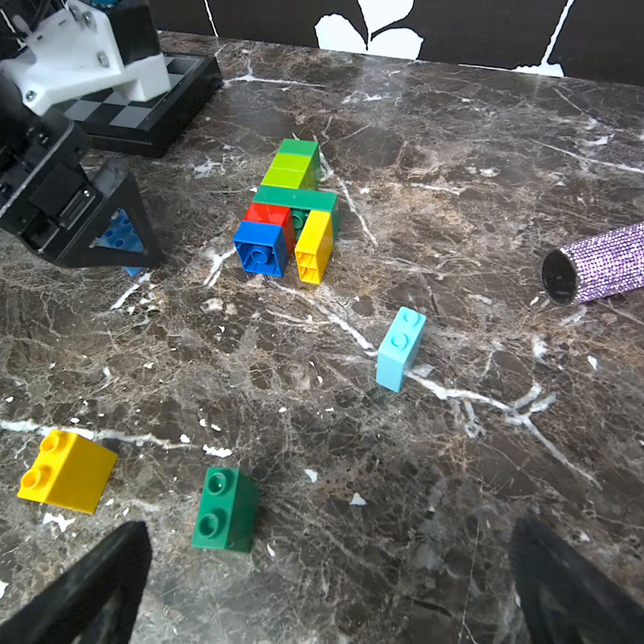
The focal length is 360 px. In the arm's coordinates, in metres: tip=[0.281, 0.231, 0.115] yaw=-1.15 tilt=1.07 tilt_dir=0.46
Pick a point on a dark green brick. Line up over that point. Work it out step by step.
Dark green brick: pixel (225, 511)
Where the gripper would land: (341, 568)
Offset right in the image: about -0.050 m
Offset up in the image: about 0.018 m
Image right, in the arm's axes = (cos(yaw), sin(yaw)) = (cos(-1.15), sin(-1.15)) = (0.408, -0.913)
Image up, in the arm's axes = (-sin(yaw), cos(yaw)) = (0.913, 0.408)
Move = offset right * image right + offset up * image up = -0.050 * (0.408, -0.913) + 0.018 * (0.913, 0.408) = (-0.004, 0.053) m
Goal = tip + move = (0.281, 0.231) + (-0.004, 0.053) = (0.277, 0.284) m
Distance to move = sqrt((-0.004)^2 + 0.053^2) = 0.053 m
Lined up before the move (within 0.02 m)? 0.053 >= 0.02, so no
